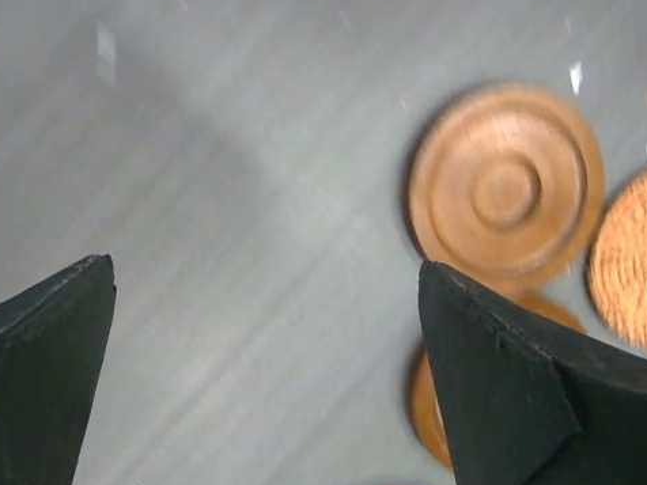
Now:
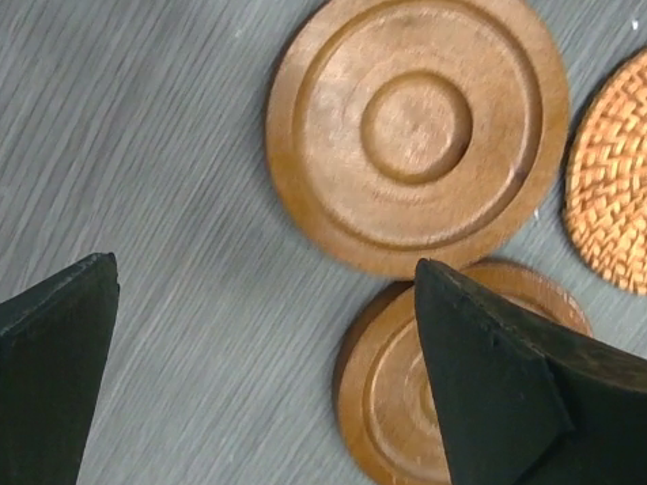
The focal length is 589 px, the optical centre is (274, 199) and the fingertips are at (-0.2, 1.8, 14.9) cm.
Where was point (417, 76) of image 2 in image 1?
[513, 157]
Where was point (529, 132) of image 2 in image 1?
[576, 208]
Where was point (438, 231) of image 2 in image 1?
[506, 265]
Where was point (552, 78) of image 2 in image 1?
[596, 174]
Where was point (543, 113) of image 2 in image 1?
[586, 197]
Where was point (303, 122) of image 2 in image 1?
[439, 173]
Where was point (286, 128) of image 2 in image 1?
[427, 175]
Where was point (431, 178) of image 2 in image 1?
[507, 227]
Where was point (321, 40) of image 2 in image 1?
[460, 121]
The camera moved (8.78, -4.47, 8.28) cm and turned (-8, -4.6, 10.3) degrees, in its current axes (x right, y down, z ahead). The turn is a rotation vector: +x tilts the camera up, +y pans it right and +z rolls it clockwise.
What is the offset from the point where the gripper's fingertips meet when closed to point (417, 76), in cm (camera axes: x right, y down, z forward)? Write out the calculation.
In image 1: (513, 157)
Lens distortion: small
Corrected for the turn = (513, 157) rotated by (8, 4.6, -10.3) degrees = (557, 21)
Shift in x = 557 - 417 = 140 px
Pixels from centre = 557 - 274 = 283 px
Depth = (focal length * move right - pixels from centre * move ahead) / shift = (589 * 8.78 - 283 * 8.28) / 140 = (5171.42 - 2343.24) / 140 = 2828.18 / 140 = 20.2 cm
Right of the camera = (x - centre x) * depth / focal length = (417 - 274) * 20.2 / 589 = 4.9 cm
Down from the camera = (y - centre y) * depth / focal length = (76 - 199) * 20.2 / 589 = -4.2 cm
From the fingertips = (right, down, depth) - fingertips = (4.9, -4.2, 20.2) - (-0.2, 1.8, 14.9) = (5.1, -6.0, 5.3) cm
Between the fingers? no
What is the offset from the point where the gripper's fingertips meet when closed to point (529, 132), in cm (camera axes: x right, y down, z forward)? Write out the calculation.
In image 1: (576, 208)
Lens distortion: small
Corrected for the turn = (576, 208) rotated by (8, 4.6, -10.3) degrees = (632, 62)
Shift in x = 632 - 529 = 103 px
Pixels from centre = 632 - 274 = 358 px
Depth = (focal length * move right - pixels from centre * move ahead) / shift = (589 * 8.78 - 358 * 8.28) / 103 = (5171.42 - 2964.24) / 103 = 2207.18 / 103 = 21.4 cm
Right of the camera = (x - centre x) * depth / focal length = (529 - 274) * 21.4 / 589 = 9.3 cm
Down from the camera = (y - centre y) * depth / focal length = (132 - 199) * 21.4 / 589 = -2.4 cm
From the fingertips = (right, down, depth) - fingertips = (9.3, -2.4, 21.4) - (-0.2, 1.8, 14.9) = (9.5, -4.2, 6.5) cm
Between the fingers? no
